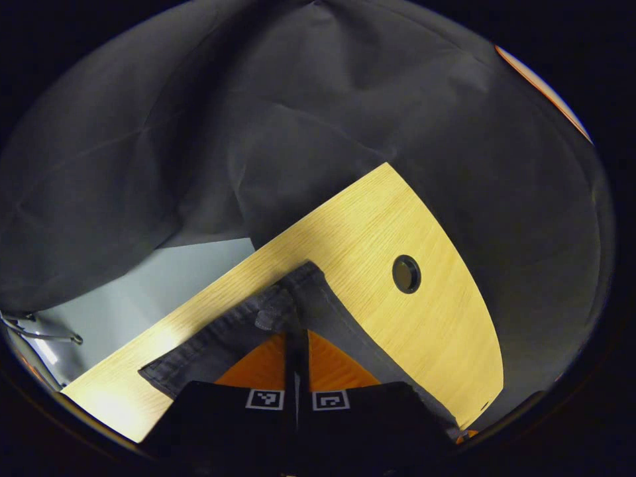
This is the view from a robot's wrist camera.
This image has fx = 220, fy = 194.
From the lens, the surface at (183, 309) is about 156mm away.
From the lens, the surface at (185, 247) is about 852mm away.
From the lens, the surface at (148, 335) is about 132mm away.
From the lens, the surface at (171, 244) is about 808mm away.
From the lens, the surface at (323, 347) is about 113mm away.
